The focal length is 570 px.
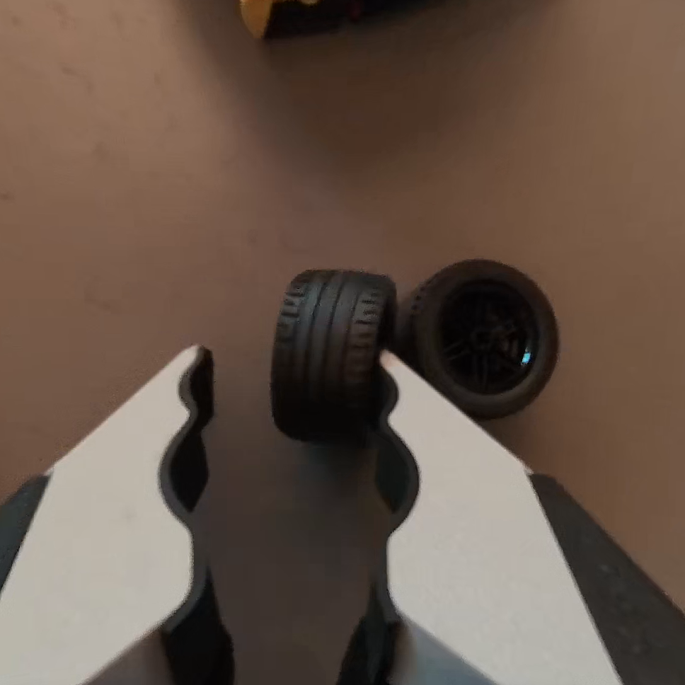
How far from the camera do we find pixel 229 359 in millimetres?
161

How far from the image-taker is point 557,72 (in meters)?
0.21

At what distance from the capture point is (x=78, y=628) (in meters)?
0.06

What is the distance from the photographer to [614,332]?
19.5 cm

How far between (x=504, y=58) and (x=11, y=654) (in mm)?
215

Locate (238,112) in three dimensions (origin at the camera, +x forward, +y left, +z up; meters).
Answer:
(0.178, 0.032, 0.066)

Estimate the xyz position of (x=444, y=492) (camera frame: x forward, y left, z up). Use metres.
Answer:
(0.089, -0.016, -0.024)

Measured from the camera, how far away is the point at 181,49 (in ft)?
0.58

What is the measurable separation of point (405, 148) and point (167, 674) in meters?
0.17

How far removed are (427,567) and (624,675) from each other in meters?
0.03

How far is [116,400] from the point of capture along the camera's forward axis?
150 millimetres

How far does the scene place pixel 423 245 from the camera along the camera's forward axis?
184 mm

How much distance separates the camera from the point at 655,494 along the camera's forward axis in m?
0.19

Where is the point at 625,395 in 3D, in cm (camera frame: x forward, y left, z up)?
(19.1, -9.0, -1.9)

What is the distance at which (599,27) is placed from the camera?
219mm
